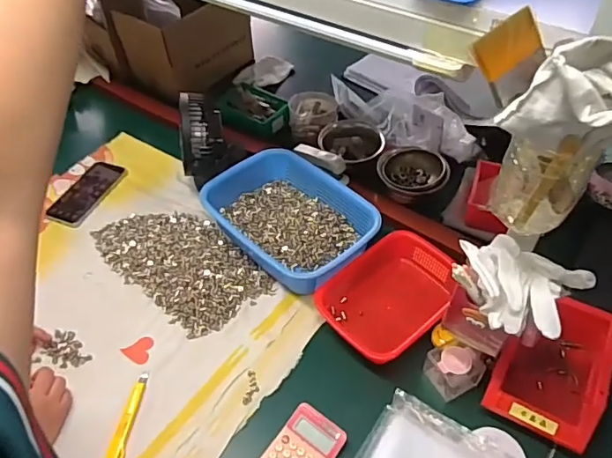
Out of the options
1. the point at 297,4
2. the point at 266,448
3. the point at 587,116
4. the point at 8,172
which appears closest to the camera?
the point at 8,172

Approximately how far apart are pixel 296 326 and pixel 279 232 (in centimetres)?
17.9

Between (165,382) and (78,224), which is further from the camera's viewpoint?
(78,224)

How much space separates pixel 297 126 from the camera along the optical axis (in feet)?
3.44

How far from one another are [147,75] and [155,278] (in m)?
0.60

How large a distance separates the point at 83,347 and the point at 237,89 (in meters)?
0.64

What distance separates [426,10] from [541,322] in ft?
1.01

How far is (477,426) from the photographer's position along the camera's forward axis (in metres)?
0.65

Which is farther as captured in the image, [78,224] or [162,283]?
[78,224]

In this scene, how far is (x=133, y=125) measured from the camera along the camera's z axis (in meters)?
1.30

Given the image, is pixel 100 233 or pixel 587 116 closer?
pixel 587 116

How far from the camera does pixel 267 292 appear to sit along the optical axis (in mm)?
806

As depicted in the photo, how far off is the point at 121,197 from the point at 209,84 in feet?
1.31

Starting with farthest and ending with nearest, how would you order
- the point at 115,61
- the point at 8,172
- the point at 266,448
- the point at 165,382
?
the point at 115,61, the point at 165,382, the point at 266,448, the point at 8,172

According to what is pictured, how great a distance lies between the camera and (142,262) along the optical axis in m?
0.85

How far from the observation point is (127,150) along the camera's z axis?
105.8 cm

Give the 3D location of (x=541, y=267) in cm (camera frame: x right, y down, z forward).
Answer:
(23.3, 3.8, 48.7)

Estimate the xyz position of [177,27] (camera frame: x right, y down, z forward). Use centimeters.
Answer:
(-27.7, -43.5, 106.3)

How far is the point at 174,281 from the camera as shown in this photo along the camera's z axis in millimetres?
814

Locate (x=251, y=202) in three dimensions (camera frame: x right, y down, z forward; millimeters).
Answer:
(-103, -51, 938)

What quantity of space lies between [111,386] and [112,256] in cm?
24.8

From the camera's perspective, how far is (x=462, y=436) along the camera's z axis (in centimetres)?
63.8

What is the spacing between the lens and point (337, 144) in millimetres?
1018
